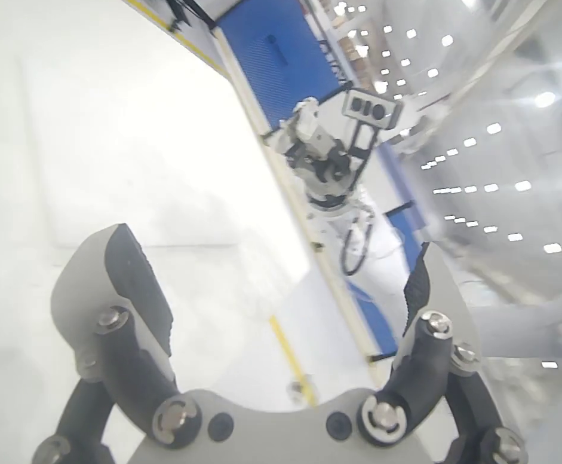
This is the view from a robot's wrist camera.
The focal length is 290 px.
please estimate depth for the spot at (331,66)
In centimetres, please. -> Roughly 306.8 centimetres
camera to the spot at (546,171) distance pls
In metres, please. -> Roughly 4.319 metres
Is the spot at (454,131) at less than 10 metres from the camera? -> Yep
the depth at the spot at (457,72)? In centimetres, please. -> Roughly 496.8 centimetres
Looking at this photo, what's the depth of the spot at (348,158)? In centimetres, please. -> Roughly 29.6 centimetres
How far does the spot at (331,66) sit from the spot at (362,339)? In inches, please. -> Roughly 123.5 inches
